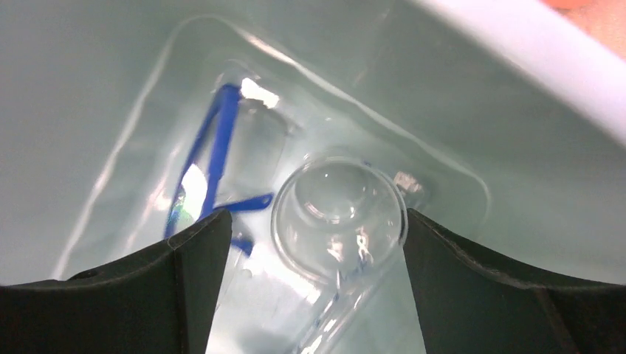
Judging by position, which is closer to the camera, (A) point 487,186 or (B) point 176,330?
(B) point 176,330

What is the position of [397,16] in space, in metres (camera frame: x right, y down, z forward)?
(0.015, -0.031, 0.060)

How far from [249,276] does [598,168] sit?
7.41 inches

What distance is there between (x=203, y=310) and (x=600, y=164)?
121 millimetres

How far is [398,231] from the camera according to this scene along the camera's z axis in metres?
0.20

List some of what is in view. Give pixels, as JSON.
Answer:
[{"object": "clear cylinder", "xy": [338, 214]}]

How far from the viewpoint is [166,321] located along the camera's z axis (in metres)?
0.09

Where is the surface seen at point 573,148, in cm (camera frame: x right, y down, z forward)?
(5.6, -0.7, 6.9)

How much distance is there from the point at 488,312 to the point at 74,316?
3.26 inches

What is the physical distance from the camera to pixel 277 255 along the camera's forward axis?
208mm

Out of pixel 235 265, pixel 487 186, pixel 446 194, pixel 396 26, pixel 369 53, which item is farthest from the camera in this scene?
pixel 235 265

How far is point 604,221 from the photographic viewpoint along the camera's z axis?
0.10 meters

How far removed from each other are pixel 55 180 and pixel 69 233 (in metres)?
0.04

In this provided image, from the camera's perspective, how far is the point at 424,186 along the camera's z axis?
190 millimetres

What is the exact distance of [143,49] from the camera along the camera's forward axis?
0.414 feet

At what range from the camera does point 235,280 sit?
211mm

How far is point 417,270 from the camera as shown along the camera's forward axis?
0.12 meters

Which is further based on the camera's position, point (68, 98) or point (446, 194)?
point (446, 194)
